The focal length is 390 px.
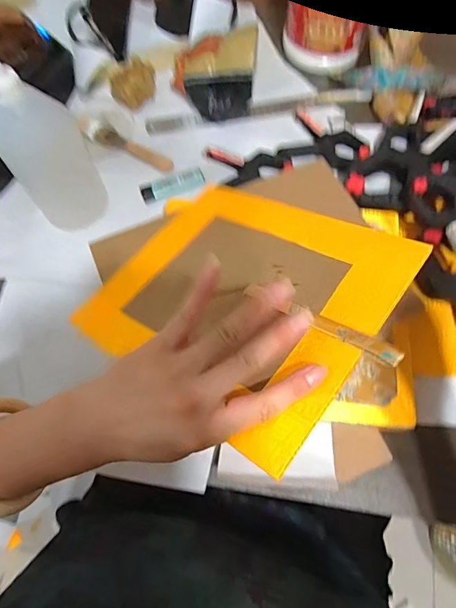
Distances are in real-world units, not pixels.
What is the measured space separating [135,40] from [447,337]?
0.60 meters

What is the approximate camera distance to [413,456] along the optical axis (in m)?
0.37

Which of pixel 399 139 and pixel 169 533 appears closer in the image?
pixel 169 533

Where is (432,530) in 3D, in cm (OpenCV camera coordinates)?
(47.9, 53.2, 91.3)

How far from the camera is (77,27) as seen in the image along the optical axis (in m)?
0.56

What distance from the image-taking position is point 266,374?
10.43 inches

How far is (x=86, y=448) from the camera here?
0.26m

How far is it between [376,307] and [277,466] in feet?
0.43

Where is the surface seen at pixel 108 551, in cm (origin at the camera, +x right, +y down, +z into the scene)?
(-7.9, 16.5, 25.9)

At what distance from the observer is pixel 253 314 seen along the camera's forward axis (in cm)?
24.6

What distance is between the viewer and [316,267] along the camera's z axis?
0.32 meters

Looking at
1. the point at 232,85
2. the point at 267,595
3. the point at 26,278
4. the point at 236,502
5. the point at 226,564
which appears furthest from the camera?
the point at 232,85

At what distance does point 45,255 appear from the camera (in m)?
0.45

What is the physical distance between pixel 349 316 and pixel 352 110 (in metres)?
0.38

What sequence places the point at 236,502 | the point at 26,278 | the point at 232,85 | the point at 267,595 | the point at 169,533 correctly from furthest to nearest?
the point at 232,85 → the point at 26,278 → the point at 236,502 → the point at 169,533 → the point at 267,595

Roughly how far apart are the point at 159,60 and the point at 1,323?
16.34 inches

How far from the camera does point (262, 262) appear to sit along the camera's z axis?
13.02 inches

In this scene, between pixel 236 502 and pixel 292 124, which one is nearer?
pixel 236 502

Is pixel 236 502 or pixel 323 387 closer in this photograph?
pixel 323 387

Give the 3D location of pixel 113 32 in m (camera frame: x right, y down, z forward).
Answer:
(-0.194, -0.461, 0.660)

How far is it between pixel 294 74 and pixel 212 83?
0.14 meters

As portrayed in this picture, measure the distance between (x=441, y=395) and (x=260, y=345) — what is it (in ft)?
0.79

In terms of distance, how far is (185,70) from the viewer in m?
0.50
